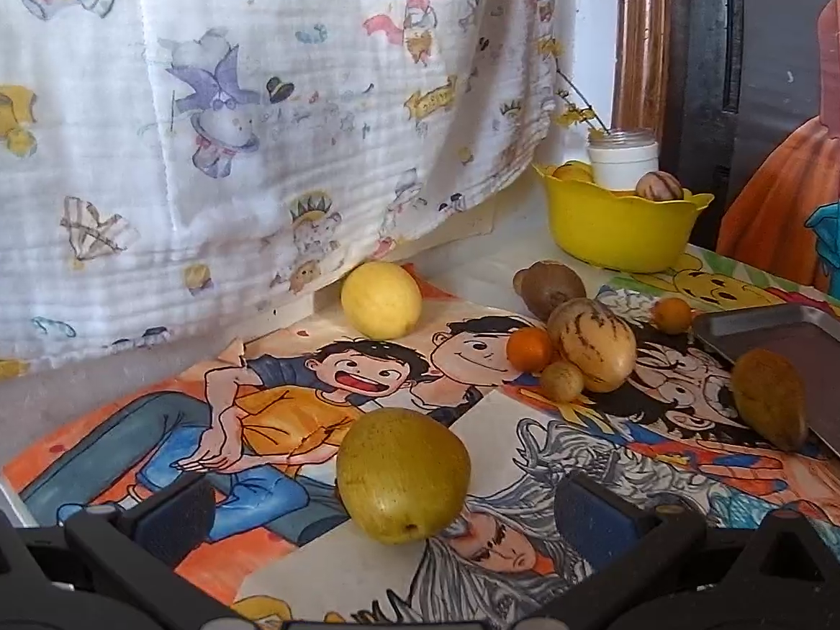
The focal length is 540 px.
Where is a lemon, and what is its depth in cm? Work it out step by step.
Pixel: (378, 294)
Endpoints: (340, 300), (421, 300)
Span in pixels = 421 - 340 = 81 px
Physical span ≈ 5.7 cm
Depth = focal length · physical span / span in pixels = 540 · 5.7 / 81 = 38.0 cm
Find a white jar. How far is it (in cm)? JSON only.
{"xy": [622, 158], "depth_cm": 51.0}
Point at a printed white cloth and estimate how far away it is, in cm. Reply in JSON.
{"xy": [114, 96], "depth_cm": 19.6}
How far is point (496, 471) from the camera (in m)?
0.259
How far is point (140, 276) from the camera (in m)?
0.237
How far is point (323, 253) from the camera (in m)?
0.337
